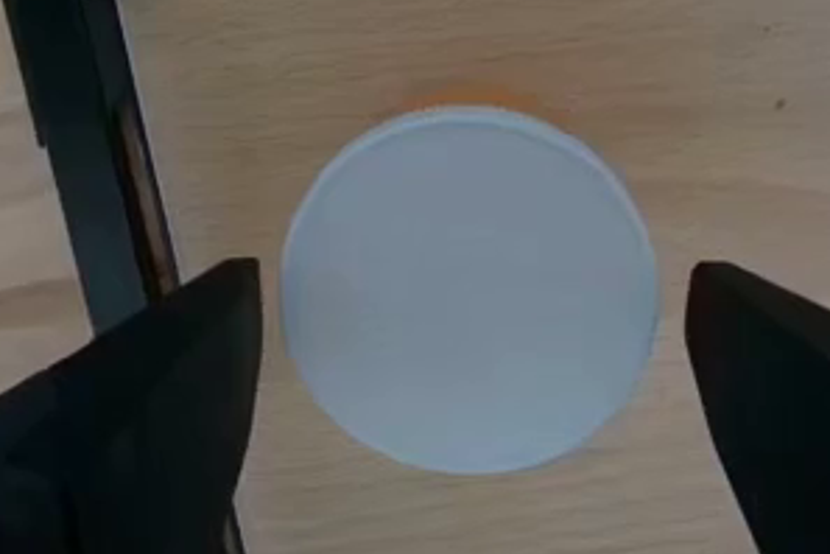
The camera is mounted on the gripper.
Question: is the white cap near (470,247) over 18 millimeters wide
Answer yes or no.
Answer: yes

